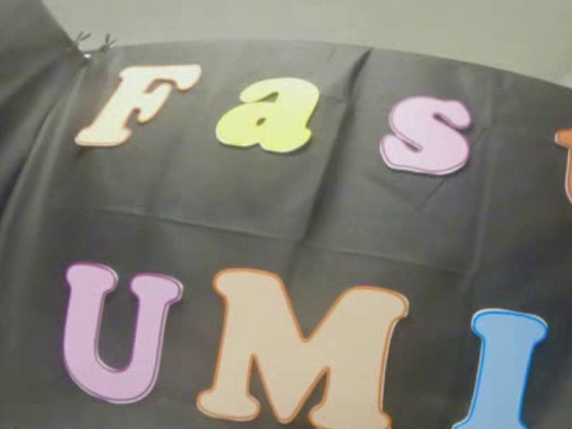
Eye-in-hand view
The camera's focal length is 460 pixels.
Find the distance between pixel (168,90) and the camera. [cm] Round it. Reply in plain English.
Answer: Pixel (168,90) appears at a camera distance of 111 cm.
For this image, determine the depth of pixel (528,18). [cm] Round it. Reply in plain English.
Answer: Pixel (528,18) has a depth from the camera of 178 cm.
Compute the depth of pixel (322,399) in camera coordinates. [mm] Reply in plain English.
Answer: The camera sees pixel (322,399) at a depth of 746 mm.
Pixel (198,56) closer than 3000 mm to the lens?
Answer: yes
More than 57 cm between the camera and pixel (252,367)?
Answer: yes
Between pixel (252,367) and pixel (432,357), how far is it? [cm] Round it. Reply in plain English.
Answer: The direct distance between pixel (432,357) and pixel (252,367) works out to 34 cm.
